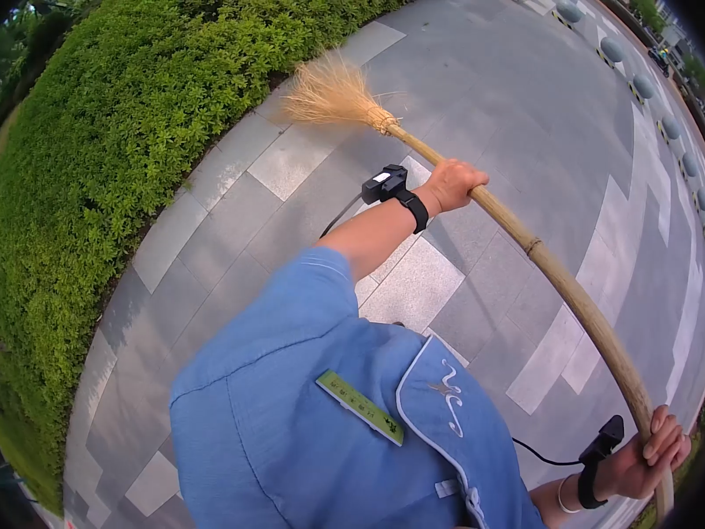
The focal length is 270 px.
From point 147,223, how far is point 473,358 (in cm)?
202.3

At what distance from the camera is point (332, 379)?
6.59 inches

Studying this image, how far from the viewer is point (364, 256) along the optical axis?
312mm

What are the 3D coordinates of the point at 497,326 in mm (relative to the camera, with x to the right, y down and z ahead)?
(775, 329, 1275)

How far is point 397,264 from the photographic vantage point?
1.28 metres

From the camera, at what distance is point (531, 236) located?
264 mm

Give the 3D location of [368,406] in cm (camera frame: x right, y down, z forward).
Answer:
(1.1, 9.3, 16.2)

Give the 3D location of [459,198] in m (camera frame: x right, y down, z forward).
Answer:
(0.157, -0.097, 0.369)

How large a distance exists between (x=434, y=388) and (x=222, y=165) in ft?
5.10

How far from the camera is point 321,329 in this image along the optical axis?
16.9cm

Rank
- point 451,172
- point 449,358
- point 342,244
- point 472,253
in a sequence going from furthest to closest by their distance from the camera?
point 472,253
point 451,172
point 342,244
point 449,358

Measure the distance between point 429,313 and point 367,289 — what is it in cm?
32.7

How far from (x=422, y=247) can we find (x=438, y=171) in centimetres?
92.3

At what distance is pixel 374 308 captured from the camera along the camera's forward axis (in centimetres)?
125.3

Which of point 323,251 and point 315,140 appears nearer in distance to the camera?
point 323,251

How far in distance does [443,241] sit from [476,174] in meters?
0.97

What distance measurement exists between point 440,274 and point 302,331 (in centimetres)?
122.3

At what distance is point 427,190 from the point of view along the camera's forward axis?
1.257 ft

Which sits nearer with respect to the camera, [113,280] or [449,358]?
[449,358]

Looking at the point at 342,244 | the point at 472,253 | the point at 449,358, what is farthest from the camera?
the point at 472,253

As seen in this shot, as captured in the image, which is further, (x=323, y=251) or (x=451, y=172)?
(x=451, y=172)

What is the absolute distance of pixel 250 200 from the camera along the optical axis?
4.329 ft

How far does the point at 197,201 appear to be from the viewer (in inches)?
52.15
